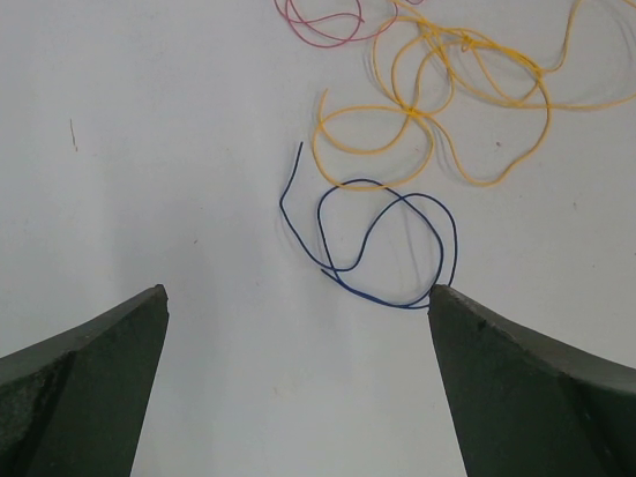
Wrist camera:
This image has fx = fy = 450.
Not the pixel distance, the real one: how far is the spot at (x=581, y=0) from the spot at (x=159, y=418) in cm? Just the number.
49.3

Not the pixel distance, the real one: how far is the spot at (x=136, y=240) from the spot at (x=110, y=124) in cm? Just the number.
9.3

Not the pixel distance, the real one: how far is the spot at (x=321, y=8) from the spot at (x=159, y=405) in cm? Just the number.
33.6

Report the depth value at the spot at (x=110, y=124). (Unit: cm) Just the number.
33.8

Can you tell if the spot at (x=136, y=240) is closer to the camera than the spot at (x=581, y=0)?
Yes

